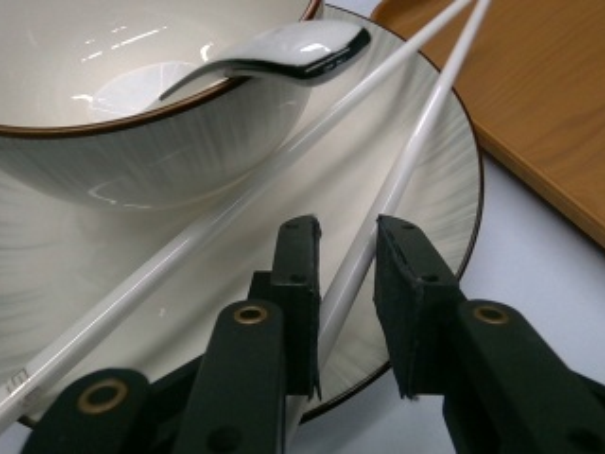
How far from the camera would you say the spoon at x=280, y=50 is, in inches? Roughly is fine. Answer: Close to 3 inches.
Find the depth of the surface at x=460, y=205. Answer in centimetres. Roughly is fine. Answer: Maybe 13 centimetres.
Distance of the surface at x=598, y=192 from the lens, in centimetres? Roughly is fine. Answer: Maybe 15 centimetres.
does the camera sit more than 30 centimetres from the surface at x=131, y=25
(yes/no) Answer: No
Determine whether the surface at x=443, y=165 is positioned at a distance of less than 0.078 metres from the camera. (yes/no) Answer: No
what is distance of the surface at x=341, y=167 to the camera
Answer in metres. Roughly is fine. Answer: Roughly 0.16 metres from the viewpoint.
